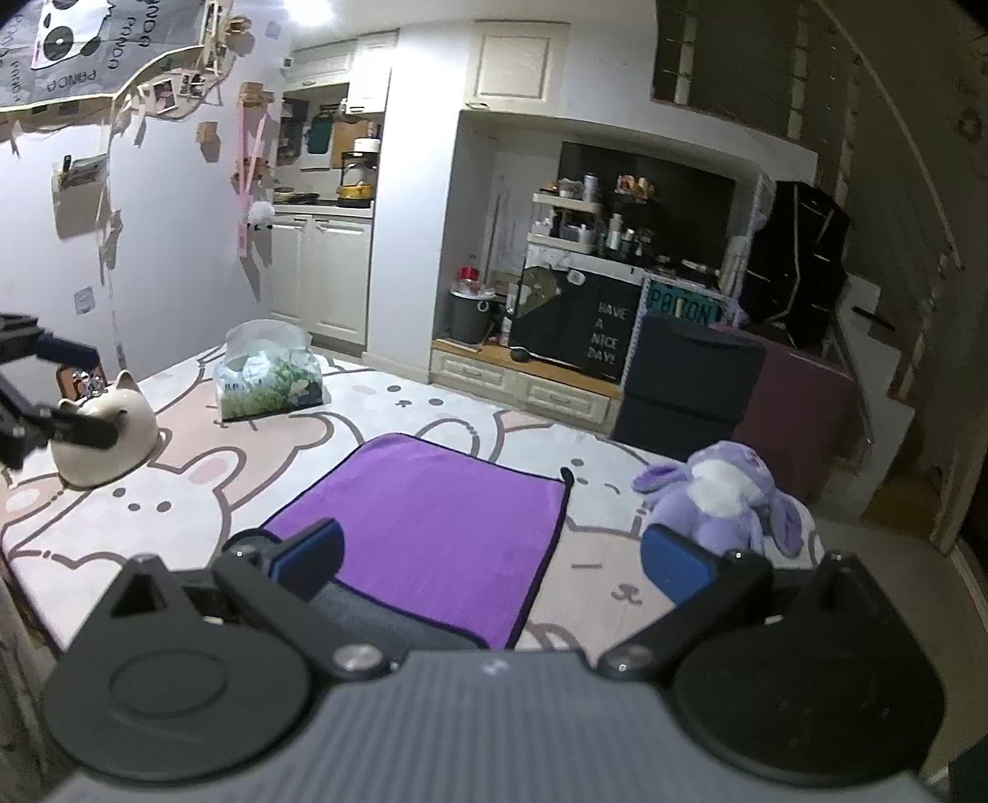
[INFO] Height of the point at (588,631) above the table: 0.0 inches
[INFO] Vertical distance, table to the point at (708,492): 2.8 inches
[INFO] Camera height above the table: 14.5 inches
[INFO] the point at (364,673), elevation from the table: 12.3 inches
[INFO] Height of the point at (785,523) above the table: 1.8 inches
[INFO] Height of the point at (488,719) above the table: 12.5 inches
